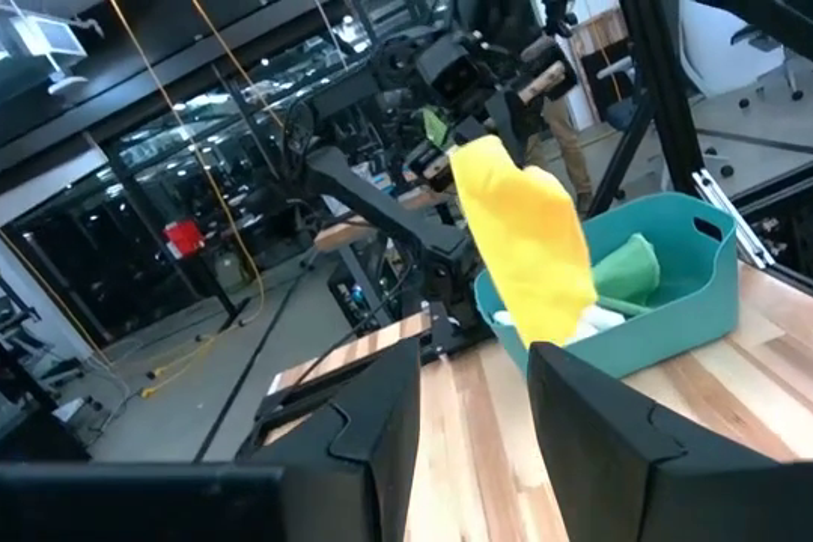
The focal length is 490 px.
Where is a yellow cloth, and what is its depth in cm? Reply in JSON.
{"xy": [517, 204], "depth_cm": 42.1}
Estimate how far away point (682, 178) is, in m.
0.660
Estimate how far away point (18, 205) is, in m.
4.343
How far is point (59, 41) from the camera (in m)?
3.762
